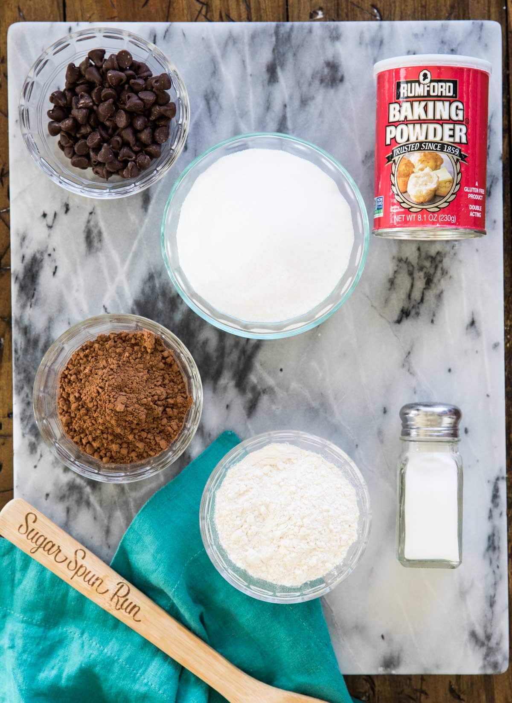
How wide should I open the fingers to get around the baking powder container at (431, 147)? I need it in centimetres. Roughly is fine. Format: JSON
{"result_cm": 6}

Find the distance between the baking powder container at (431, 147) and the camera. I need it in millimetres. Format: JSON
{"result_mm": 583}

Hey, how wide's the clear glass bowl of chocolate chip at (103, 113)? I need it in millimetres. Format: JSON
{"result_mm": 101}

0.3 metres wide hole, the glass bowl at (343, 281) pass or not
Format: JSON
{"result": true}

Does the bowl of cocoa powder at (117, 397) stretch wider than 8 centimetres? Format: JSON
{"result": true}

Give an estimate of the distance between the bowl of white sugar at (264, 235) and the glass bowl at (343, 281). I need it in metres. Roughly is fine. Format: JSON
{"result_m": 0.07}

